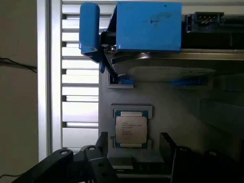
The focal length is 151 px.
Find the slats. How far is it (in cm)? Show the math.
Location: (78, 115)
Edge pixels: (62, 111), (98, 111)
Span in the image = 98 - 62 = 36 px
Actual span: about 5.3 cm
Distance = focal length * actual span / span in the image = 151 * 5.3 / 36 = 22.2 cm
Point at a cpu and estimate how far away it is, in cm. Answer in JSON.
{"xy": [131, 129], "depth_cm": 19.7}
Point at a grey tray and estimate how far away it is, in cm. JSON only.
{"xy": [179, 111], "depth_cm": 21.0}
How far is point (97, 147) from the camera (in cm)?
10.9
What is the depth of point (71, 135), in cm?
22.2
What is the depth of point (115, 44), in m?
0.063
